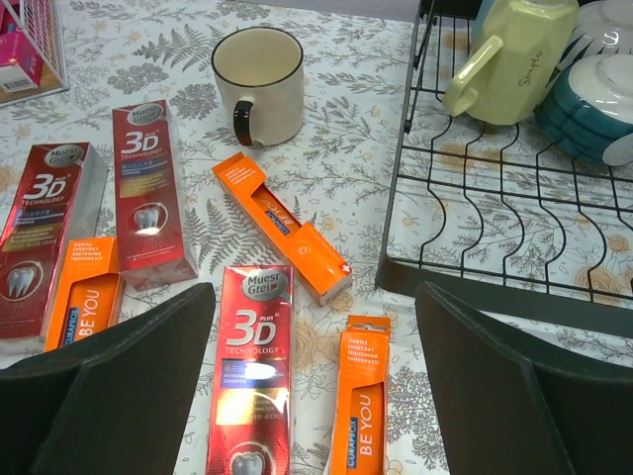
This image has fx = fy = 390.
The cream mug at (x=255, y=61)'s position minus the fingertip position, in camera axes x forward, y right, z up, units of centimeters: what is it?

(25.1, -6.2, 20.5)

